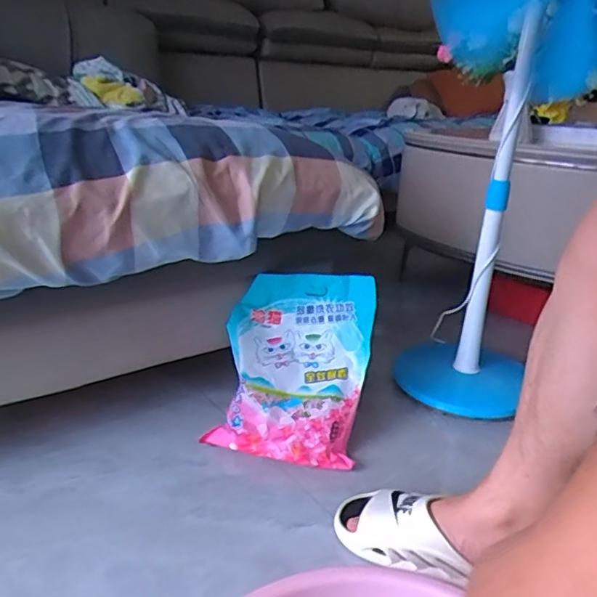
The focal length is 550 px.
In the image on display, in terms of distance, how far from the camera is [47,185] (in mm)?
685

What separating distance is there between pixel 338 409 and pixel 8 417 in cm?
57.7

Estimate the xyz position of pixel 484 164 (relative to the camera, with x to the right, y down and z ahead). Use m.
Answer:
(0.496, -0.358, 1.481)

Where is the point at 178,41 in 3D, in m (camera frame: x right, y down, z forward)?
(-0.570, -1.218, 2.629)

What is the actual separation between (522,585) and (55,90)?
1741mm

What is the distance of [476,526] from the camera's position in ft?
2.154

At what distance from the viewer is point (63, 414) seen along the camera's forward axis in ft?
3.283

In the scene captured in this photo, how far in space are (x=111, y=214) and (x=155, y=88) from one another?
4.069ft

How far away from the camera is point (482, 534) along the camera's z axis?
0.650 meters

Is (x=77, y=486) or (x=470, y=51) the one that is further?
(x=470, y=51)

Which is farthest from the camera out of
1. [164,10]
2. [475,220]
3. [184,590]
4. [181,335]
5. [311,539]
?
[164,10]

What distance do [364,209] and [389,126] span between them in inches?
60.26

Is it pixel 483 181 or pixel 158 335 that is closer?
pixel 158 335

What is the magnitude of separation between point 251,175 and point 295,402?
386mm

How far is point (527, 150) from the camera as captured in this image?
144.3 centimetres

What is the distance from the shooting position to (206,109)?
93.79 inches

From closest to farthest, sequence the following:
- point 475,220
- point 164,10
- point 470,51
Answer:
point 470,51
point 475,220
point 164,10

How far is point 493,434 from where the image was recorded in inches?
39.25

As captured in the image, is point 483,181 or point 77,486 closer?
point 77,486

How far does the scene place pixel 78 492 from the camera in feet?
2.760

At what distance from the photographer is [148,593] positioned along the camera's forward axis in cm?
67.3

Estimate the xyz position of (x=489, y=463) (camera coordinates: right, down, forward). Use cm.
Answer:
(31.1, 26.9, 90.5)

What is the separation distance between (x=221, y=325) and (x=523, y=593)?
768 mm
